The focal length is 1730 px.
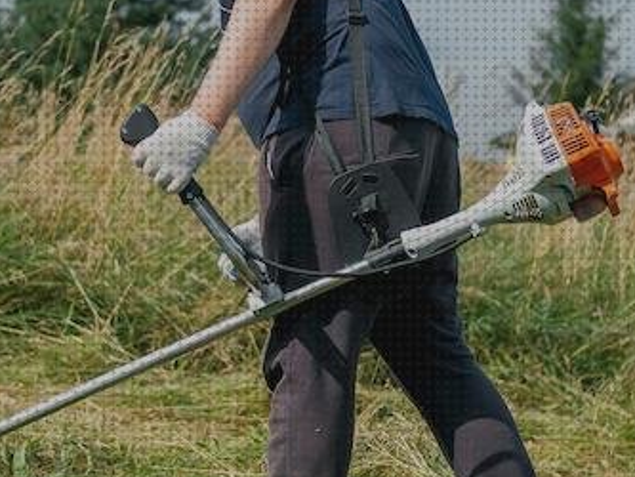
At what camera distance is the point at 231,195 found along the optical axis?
6.58 m

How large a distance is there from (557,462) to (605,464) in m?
0.16

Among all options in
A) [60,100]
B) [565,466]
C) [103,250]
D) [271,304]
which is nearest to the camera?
[271,304]

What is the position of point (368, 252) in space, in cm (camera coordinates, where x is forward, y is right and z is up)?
(302, 9, -2)

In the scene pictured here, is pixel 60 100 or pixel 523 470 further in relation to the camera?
pixel 60 100

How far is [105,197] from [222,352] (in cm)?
88

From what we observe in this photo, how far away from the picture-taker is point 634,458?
5004 mm

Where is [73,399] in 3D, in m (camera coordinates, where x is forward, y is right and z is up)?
(3.26, -0.46, -0.30)

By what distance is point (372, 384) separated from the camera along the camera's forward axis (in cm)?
549

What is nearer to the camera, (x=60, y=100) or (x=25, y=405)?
(x=25, y=405)

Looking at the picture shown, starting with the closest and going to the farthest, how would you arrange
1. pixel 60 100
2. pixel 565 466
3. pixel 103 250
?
pixel 565 466 < pixel 103 250 < pixel 60 100

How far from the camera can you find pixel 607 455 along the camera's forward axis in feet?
16.4

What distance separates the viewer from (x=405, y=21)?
3202 millimetres

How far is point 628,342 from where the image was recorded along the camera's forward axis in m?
5.95

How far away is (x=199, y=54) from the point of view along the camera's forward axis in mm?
7254

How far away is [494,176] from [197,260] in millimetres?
1854

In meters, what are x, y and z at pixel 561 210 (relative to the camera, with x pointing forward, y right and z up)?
(3.09, 0.43, 0.05)

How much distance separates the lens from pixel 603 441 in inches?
201

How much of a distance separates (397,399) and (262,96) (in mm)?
2086

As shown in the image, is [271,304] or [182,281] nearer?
[271,304]

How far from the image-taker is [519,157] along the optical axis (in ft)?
10.2

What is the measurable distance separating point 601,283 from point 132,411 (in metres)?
2.07

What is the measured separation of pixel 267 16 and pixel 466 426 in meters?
0.83
